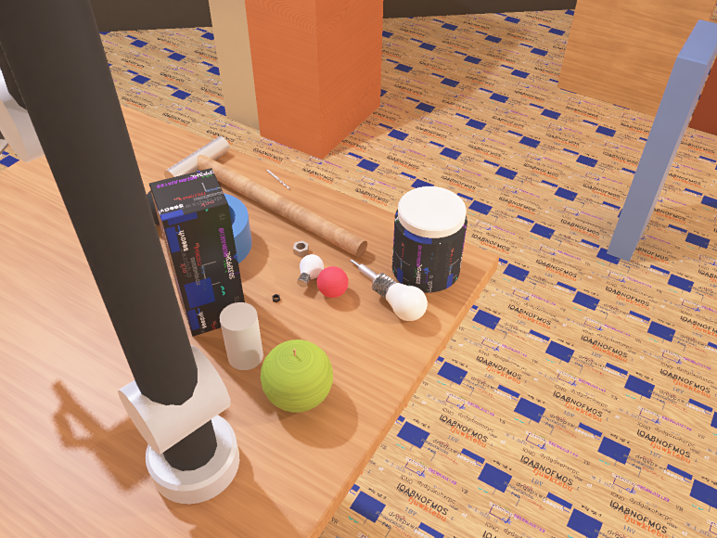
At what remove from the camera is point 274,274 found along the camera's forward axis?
3.027ft

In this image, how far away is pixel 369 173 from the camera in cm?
260.0

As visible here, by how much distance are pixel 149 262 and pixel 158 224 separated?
47.9 centimetres

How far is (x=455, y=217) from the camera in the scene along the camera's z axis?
835 millimetres

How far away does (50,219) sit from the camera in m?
0.996

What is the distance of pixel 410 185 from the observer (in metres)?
2.552

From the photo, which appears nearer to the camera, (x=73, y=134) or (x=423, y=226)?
(x=73, y=134)

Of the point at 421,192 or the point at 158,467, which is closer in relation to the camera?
the point at 158,467

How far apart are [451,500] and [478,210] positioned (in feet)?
3.595

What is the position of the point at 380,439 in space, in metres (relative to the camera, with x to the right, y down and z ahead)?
(0.025, 0.187, 0.771)

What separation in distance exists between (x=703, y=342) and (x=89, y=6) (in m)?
2.056

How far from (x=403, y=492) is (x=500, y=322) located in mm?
629

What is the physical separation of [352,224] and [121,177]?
559 mm

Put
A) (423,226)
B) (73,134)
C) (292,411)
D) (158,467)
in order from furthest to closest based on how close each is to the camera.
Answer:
(423,226), (292,411), (158,467), (73,134)

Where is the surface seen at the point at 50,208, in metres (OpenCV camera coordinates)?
(-0.444, -0.088, 1.013)

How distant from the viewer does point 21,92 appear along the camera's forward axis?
0.403 m

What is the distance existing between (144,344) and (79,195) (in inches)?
5.80

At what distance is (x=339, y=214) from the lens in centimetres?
100.6

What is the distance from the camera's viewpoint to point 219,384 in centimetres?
63.1

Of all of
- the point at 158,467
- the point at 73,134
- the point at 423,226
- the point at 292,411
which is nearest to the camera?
the point at 73,134

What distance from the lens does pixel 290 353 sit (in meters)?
0.740

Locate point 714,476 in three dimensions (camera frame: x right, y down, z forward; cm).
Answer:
(89.3, 52.0, 175.2)
